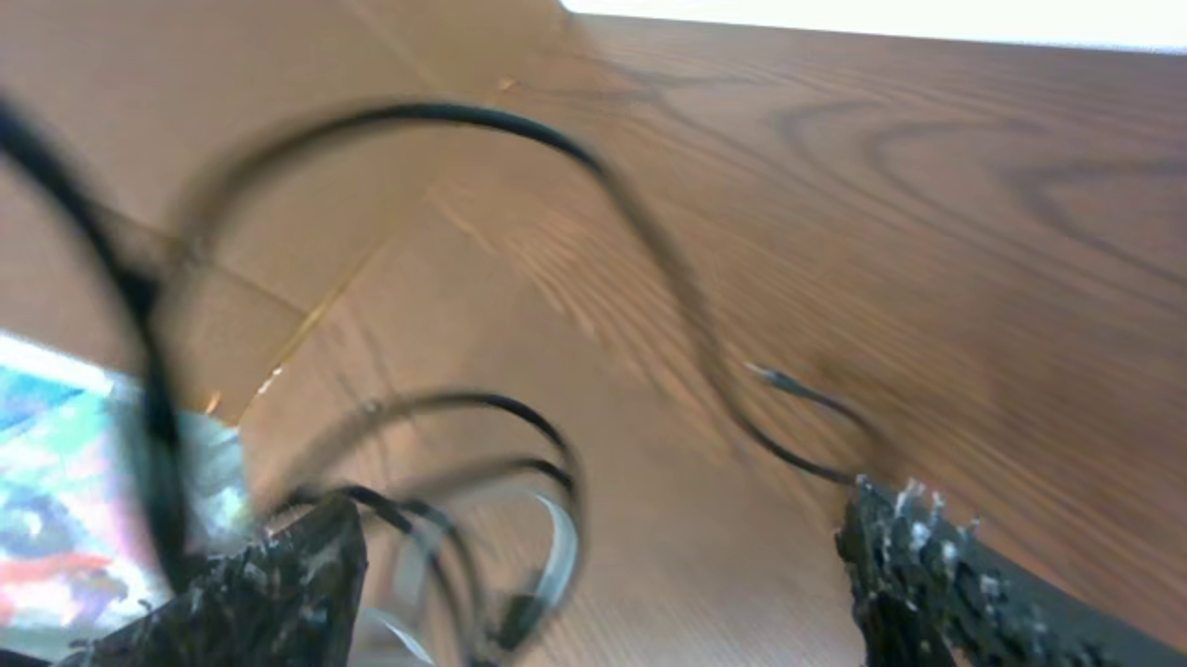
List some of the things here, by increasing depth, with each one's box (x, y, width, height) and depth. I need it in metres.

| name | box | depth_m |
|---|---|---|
| black cable | [747, 363, 145, 84] | 0.403 |
| black cable | [397, 498, 91, 150] | 0.521 |
| white cable | [393, 480, 186, 130] | 0.536 |
| black cable | [404, 456, 169, 54] | 0.536 |
| black cable | [273, 484, 207, 164] | 0.591 |
| black cable | [280, 389, 302, 135] | 0.704 |
| black cable | [180, 102, 675, 383] | 0.776 |
| black cable | [0, 96, 195, 495] | 0.884 |

